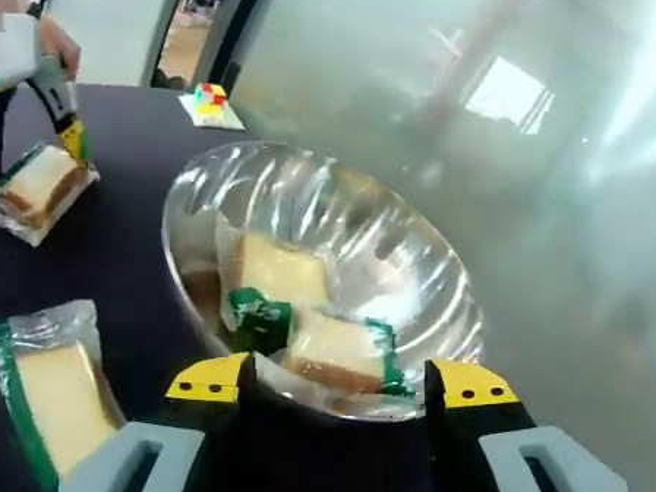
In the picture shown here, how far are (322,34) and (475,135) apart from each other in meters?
0.334

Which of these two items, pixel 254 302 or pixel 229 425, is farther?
pixel 254 302

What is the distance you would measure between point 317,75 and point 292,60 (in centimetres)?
8.9

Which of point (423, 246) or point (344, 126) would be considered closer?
point (423, 246)

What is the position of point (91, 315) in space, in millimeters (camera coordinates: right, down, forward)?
(-189, 62, 191)

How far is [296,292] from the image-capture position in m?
0.285

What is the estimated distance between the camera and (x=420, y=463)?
246mm

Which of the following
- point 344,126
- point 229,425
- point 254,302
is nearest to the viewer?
point 229,425

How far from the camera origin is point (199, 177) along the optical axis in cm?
21.8

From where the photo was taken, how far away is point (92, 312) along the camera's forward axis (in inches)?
7.59

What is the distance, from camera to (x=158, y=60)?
128.8 centimetres

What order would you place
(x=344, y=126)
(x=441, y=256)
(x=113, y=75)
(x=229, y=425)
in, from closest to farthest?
(x=229, y=425) < (x=441, y=256) < (x=344, y=126) < (x=113, y=75)

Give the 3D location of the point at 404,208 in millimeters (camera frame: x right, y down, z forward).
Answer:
(84, -40, 328)

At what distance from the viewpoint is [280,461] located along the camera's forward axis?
20.3 cm

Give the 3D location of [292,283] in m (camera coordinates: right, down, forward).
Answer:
(-0.033, 0.035, 0.288)

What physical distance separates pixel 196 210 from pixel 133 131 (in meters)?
0.312

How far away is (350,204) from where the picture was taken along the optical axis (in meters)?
0.315

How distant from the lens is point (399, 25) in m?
0.350

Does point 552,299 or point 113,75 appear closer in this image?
point 552,299

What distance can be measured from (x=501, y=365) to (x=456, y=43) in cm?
41.9

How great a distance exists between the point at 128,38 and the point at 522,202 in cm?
178.9

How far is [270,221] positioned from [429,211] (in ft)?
0.688

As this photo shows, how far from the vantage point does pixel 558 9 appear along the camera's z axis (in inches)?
7.71
